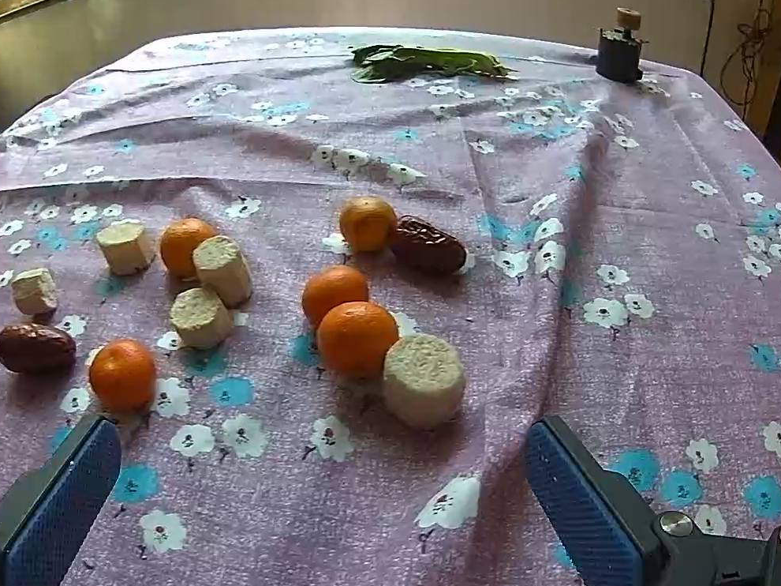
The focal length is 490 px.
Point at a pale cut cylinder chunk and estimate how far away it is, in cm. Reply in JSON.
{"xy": [424, 375], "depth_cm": 18.7}
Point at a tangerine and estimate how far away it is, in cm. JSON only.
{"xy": [121, 372], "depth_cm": 20.6}
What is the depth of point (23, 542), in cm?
6.1
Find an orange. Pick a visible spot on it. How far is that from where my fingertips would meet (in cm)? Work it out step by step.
Where the fingertips would meet: at (326, 410), depth ≈ 12.9 cm
Orange: at (358, 332), depth ≈ 20.5 cm
Forward = object depth − fingertip depth = 20.5 − 12.9 = 7.6 cm
Right of the fingertips ≈ 1.4 cm
Down from the fingertips ≈ -1.3 cm
Straight-line distance = √(forward² + right² + down²) = √(7.6² + 1.4² + (-1.3)²) = 7.8 cm
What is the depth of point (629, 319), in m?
0.227
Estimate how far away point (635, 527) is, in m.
0.062
